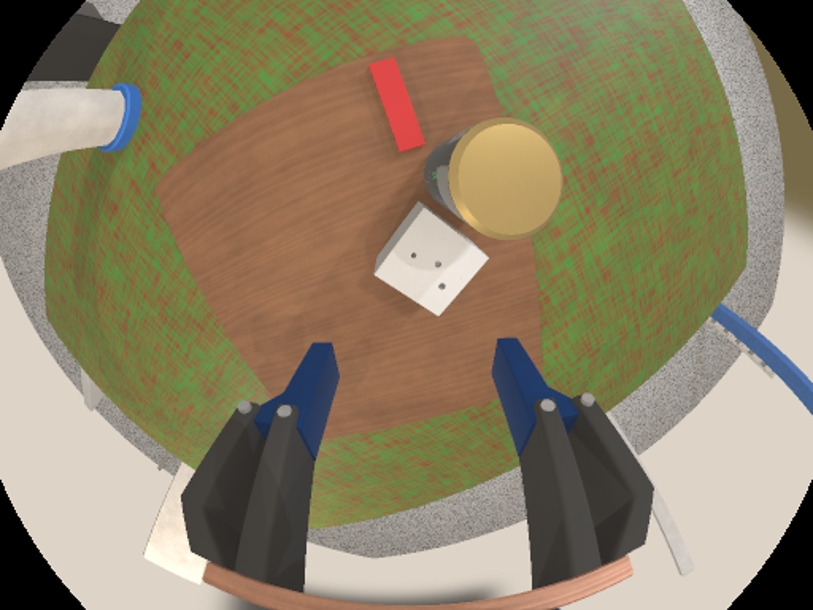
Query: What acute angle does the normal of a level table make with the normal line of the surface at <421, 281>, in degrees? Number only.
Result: 0
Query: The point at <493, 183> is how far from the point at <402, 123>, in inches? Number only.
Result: 5.1
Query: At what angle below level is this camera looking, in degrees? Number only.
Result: 62
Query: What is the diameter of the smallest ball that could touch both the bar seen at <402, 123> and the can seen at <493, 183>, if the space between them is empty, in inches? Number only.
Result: 0.3
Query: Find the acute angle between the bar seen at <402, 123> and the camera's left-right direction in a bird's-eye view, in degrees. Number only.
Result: 72
